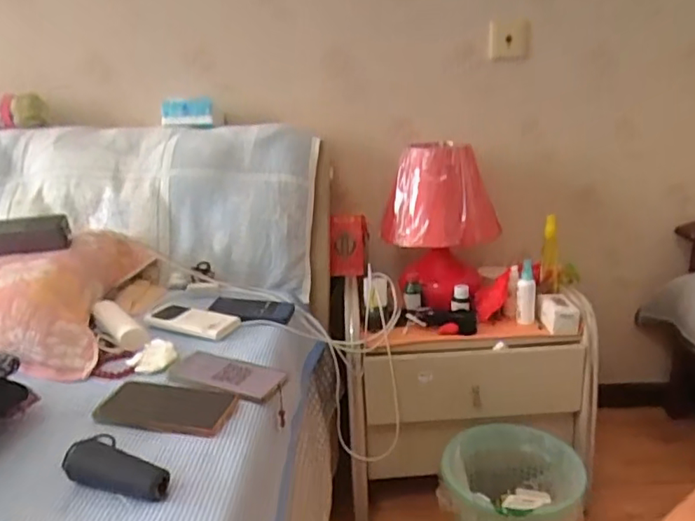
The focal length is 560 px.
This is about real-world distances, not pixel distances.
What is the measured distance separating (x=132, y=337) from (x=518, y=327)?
0.726 m

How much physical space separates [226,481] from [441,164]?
29.50 inches

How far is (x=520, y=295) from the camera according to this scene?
1126 millimetres

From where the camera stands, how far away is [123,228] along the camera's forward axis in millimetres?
1148

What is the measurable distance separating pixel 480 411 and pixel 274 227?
0.564 meters

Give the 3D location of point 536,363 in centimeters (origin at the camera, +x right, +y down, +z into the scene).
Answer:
(38.1, 20.8, 111.0)

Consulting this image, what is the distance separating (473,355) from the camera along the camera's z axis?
1.103m

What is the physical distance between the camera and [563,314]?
3.573 ft

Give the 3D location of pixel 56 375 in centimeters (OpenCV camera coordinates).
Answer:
(-40.5, 16.1, 82.5)

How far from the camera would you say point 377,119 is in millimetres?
1076

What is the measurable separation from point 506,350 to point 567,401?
0.179 metres

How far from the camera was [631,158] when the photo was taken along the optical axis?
1417mm

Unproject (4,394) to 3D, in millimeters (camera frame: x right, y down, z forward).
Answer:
(-398, 156, 692)

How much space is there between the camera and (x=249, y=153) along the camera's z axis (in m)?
1.264

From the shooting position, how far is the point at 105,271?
1052mm

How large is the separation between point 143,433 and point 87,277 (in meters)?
0.404

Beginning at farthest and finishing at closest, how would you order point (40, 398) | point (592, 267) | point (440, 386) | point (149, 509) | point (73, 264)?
point (592, 267) → point (440, 386) → point (73, 264) → point (40, 398) → point (149, 509)

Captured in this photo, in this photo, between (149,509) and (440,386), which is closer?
(149,509)

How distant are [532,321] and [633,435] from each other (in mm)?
624

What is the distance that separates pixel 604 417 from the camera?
1515 millimetres

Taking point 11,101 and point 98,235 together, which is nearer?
point 98,235

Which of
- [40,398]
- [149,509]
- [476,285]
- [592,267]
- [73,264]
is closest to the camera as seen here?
[149,509]

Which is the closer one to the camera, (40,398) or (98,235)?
(40,398)
